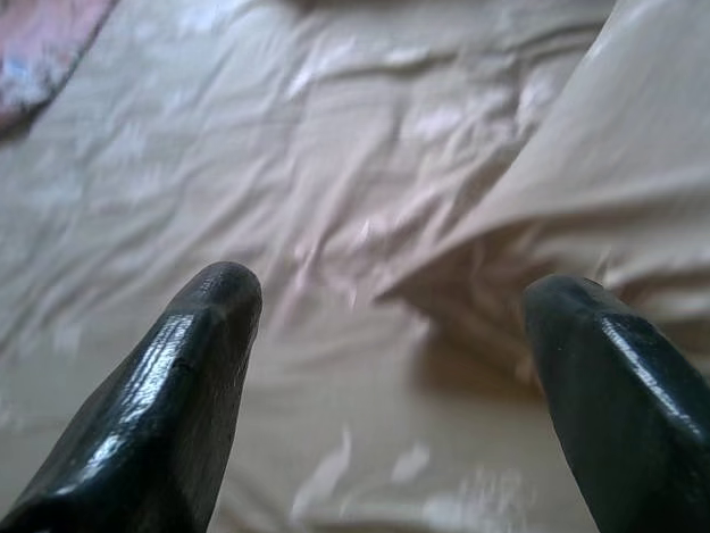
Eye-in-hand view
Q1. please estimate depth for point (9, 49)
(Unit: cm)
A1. About 81.3 cm.

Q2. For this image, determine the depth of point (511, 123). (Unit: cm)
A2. About 51.7 cm.

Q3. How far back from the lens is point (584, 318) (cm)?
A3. About 7.6 cm.

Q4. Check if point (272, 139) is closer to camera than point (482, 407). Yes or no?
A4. No.

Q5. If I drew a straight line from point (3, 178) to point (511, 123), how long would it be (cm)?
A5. About 66.8 cm.

